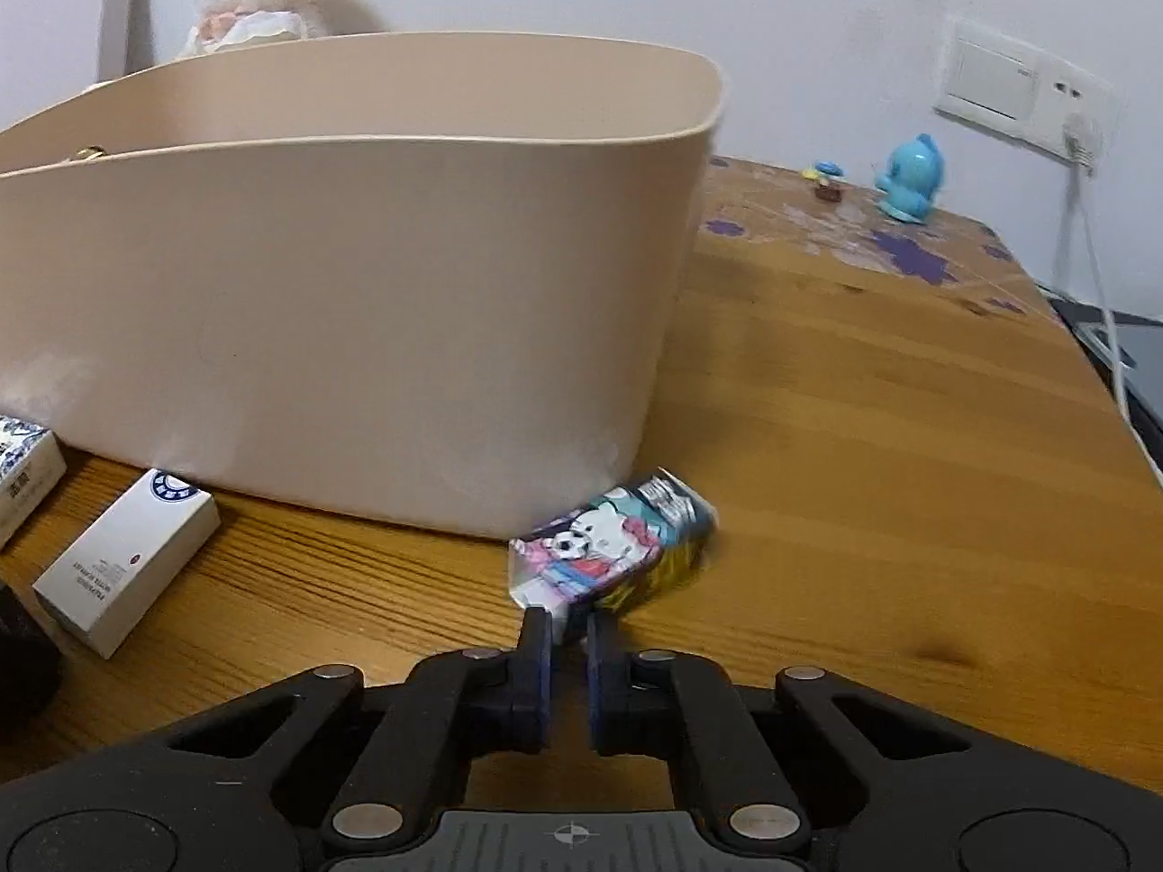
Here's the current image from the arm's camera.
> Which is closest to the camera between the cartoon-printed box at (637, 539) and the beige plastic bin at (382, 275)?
Between the cartoon-printed box at (637, 539) and the beige plastic bin at (382, 275), the one closer to the camera is the beige plastic bin.
